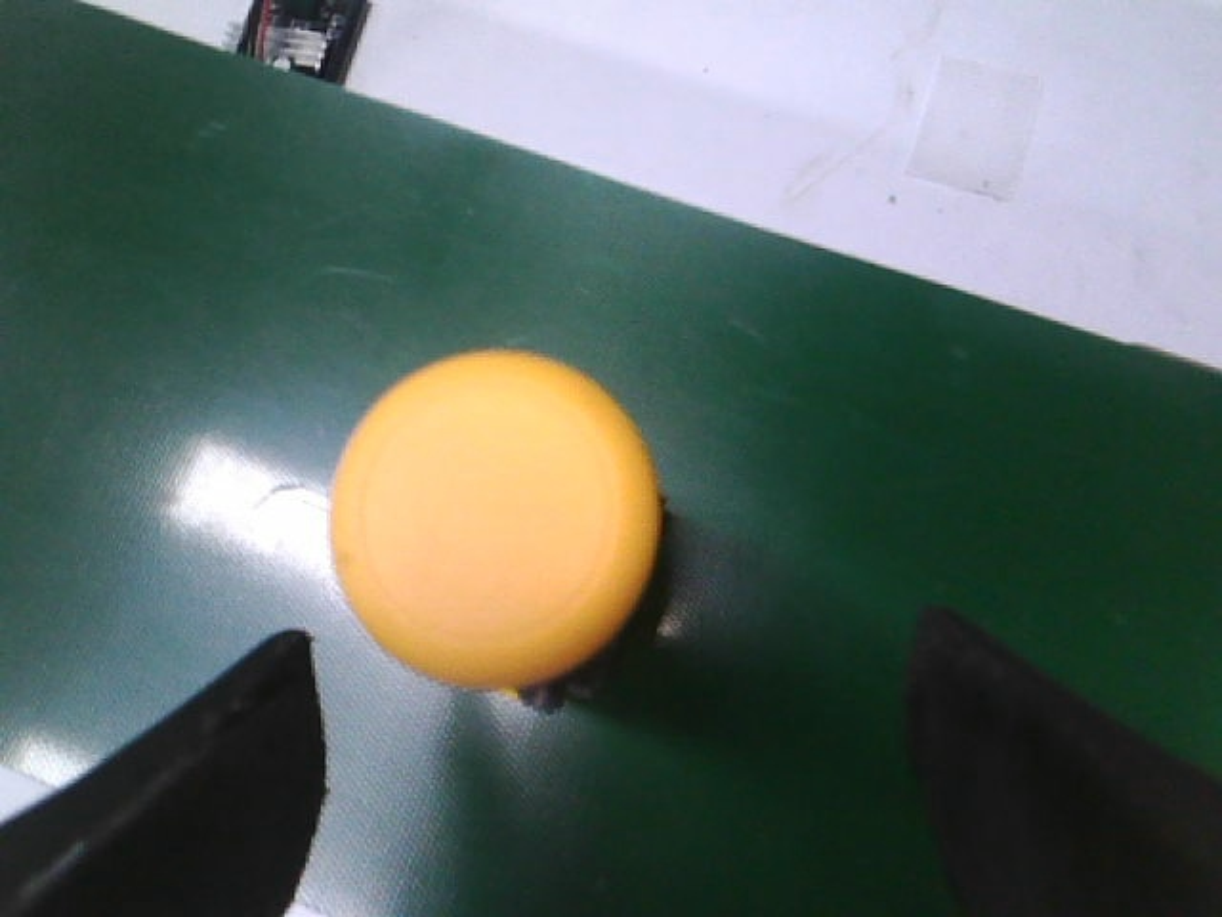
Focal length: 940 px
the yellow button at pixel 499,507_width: 3.9cm
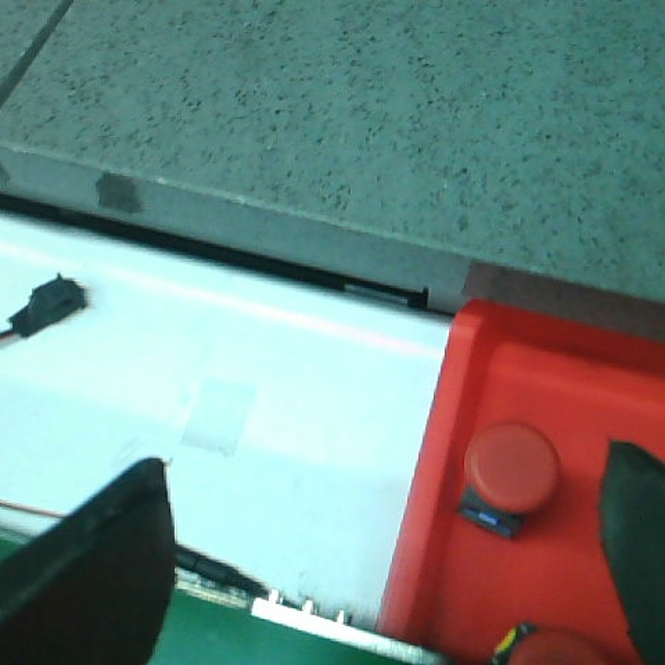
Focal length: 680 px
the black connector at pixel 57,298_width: 2.2cm
